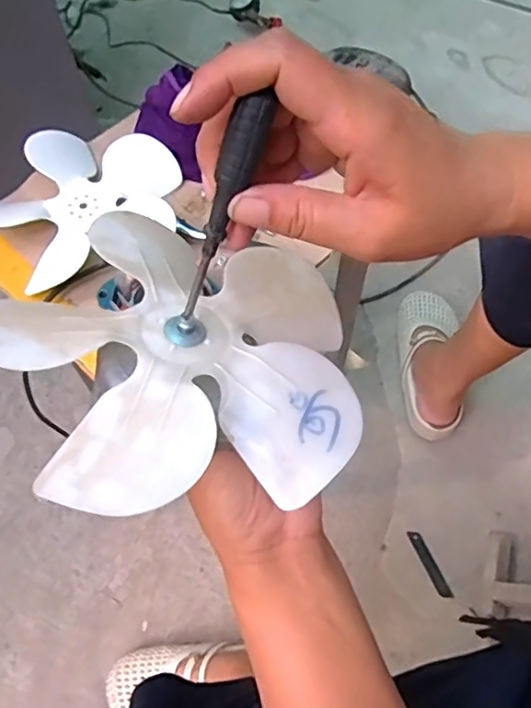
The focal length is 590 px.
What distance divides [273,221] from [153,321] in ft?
0.27

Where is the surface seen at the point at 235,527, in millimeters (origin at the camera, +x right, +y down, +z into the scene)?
(-15, 85, 288)

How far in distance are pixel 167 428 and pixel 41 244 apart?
35.7 centimetres

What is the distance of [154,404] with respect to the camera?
0.26 metres

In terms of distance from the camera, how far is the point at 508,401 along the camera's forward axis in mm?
939

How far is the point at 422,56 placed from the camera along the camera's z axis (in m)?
1.32

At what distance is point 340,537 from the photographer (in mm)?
836

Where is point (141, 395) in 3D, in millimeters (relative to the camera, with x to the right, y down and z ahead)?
(-54, 18, 259)

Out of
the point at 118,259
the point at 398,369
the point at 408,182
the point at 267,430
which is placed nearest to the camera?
the point at 408,182

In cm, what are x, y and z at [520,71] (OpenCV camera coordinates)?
(54.0, -59.9, 126.0)

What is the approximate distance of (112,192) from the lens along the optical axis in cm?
54.9

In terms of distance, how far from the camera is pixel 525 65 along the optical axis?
1.26m

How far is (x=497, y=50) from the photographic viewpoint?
4.254 ft

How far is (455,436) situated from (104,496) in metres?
0.78

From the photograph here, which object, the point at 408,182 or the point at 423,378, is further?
the point at 423,378

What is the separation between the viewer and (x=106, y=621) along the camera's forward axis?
2.659ft

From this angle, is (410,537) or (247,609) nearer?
(247,609)

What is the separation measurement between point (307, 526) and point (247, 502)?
3.9 centimetres

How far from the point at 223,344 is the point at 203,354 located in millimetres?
12

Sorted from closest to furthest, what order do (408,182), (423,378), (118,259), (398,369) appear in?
(408,182), (118,259), (423,378), (398,369)

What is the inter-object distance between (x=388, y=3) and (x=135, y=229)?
4.447 feet

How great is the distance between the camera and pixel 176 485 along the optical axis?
9.14 inches

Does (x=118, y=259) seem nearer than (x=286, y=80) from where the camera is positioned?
No
